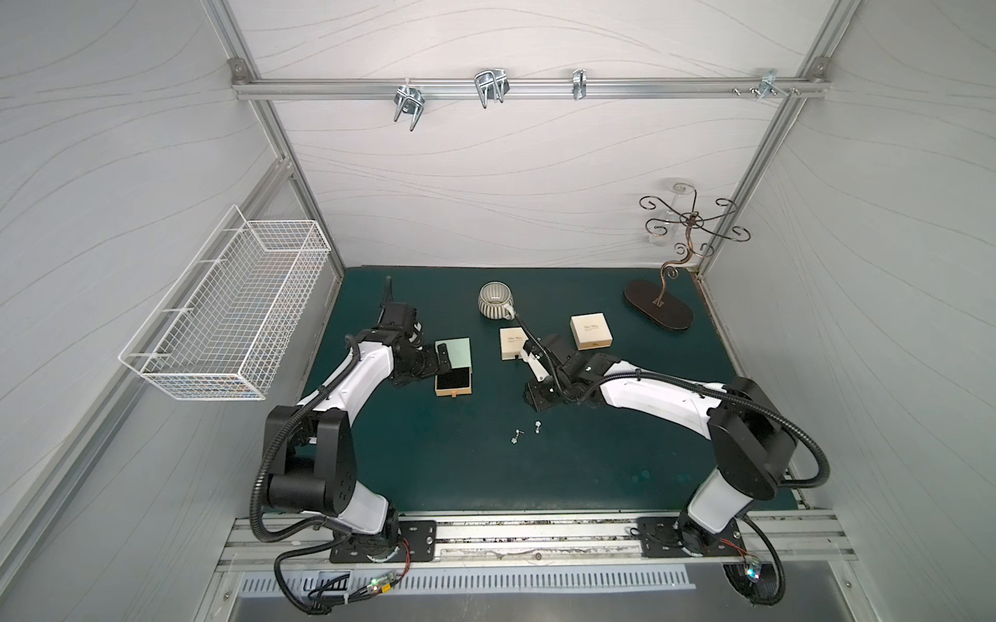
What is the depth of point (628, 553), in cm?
74.5
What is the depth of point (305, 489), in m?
0.443
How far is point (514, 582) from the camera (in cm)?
71.2
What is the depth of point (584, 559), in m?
0.732
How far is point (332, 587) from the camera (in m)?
0.725
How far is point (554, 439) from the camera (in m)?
0.882
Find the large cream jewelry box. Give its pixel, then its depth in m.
(590, 331), 1.047 m
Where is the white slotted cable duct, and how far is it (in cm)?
(549, 580), 71.4 cm
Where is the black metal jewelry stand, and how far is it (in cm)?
(648, 298), 113.6 cm
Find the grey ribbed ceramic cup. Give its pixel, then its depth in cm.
(499, 304), 105.5 cm
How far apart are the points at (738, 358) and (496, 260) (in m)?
0.776
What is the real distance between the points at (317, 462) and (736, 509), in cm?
58.5
